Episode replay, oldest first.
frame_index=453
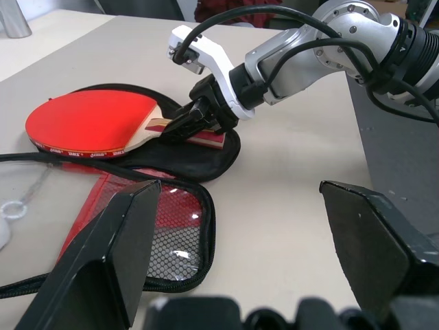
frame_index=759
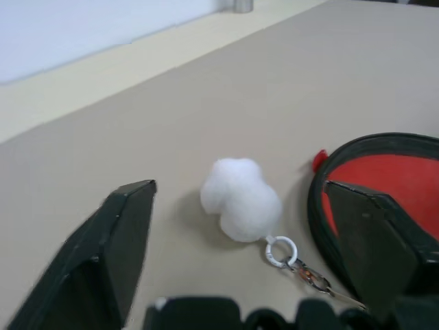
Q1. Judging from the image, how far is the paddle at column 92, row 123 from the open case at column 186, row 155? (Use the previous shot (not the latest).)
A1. 5.3 inches.

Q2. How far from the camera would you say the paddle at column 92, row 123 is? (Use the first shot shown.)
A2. 13.9 inches.

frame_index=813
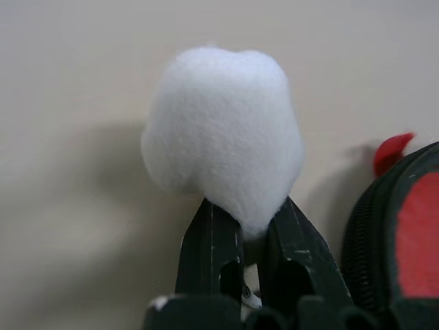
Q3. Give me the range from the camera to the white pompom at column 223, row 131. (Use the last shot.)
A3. 2.5 inches.

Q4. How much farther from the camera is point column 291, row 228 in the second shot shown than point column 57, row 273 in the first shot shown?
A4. 5.9 inches.

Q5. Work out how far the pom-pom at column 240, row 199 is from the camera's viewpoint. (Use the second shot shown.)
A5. 7.1 inches.

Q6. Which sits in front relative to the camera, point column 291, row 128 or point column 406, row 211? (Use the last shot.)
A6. Point column 291, row 128.

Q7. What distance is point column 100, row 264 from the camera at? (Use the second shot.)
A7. 2.4 inches.

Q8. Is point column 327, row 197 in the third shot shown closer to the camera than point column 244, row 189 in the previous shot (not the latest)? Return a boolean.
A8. True

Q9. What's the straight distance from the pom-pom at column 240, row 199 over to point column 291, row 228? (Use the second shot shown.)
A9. 2.2 inches.

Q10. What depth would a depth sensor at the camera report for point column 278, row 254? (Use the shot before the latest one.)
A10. 7.6 inches.

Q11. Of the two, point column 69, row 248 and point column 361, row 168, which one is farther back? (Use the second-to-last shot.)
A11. Point column 361, row 168.

